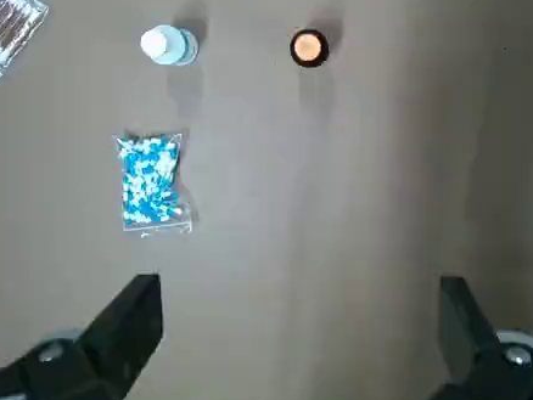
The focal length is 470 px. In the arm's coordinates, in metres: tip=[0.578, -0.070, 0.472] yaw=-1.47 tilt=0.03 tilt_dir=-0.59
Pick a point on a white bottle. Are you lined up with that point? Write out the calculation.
White bottle: at (170, 45)
Going straight down, the gripper lands at: (320, 132)
Gap right in the image ≈ -0.167 m
Gap up in the image ≈ 0.109 m
Image right, in the arm's axes = (cos(yaw), sin(yaw)) = (cos(-1.47), sin(-1.47)) = (0.101, -0.995)
Image up, in the arm's axes = (-sin(yaw), cos(yaw)) = (0.995, 0.101)
Move = gap right * image right + gap up * image up = -0.167 * (0.101, -0.995) + 0.109 * (0.995, 0.101) = (0.092, 0.177) m
Goal = tip + move = (0.578, -0.070) + (0.092, 0.177) = (0.670, 0.107) m
Length of the move = sqrt(0.092^2 + 0.177^2) = 0.199 m
Lined up (within 0.02 m)? 0.199 >= 0.02, so no
